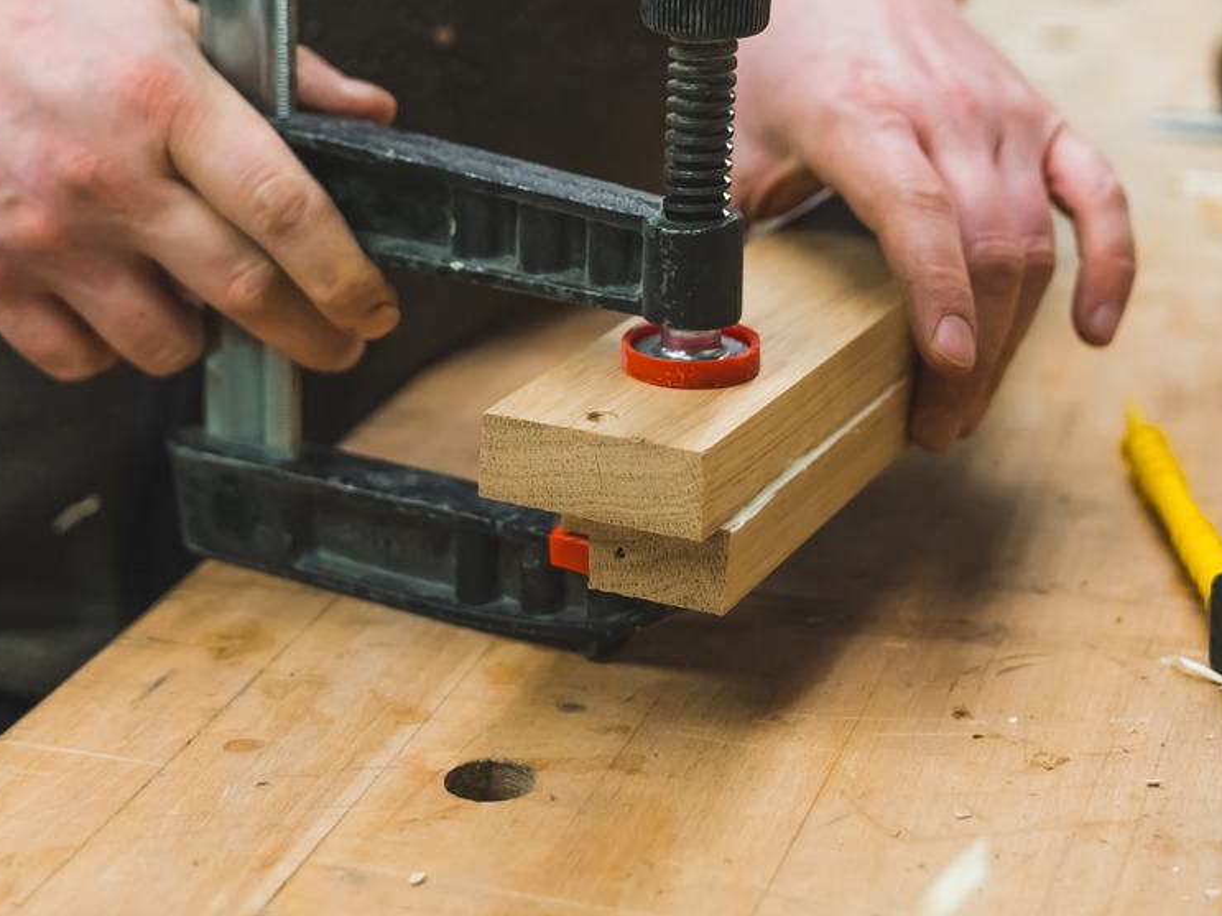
Q1. Along the viewing direction, how far away is the glue brush? (in inches) A rough figure will do. Leave out the unit.
A1. 31

Q2. What is the true 3D distance from the wooden block at (708, 433) to the point at (495, 564)? (in inches) A rough figure will do. Leave out the unit.
A2. 3

Q3. depth from camera for the point at (657, 249)
(in inches) A rough figure will do. Leave out the unit.
A3. 29

Q4. From the camera, how far is the wooden block at (708, 433)? (in inches) A rough figure will do. Leave out the unit.
A4. 28

Q5. In three-dimensional space, how far apart are the glue brush at (1212, 569) and the point at (657, 249)? (in inches) A rough figure will do. Leave out the unit.
A5. 7

Q6. What is the depth value of the point at (410, 642)? (in inches) A rough figure will do. Leave out the unit.
A6. 31

